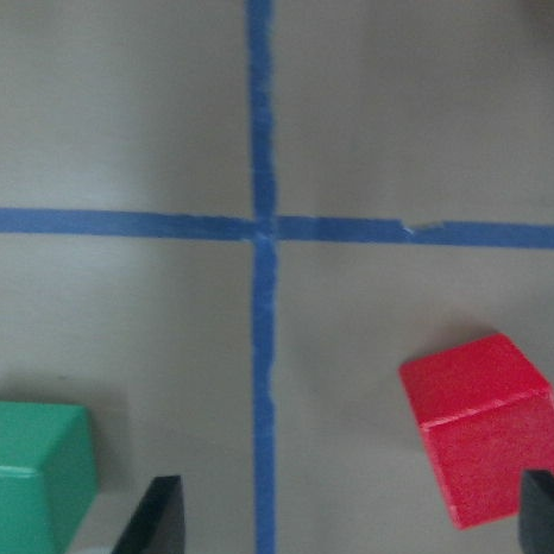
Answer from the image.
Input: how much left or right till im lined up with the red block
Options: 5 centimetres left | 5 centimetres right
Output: 5 centimetres right
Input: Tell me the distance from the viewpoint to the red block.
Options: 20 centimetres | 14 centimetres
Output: 20 centimetres
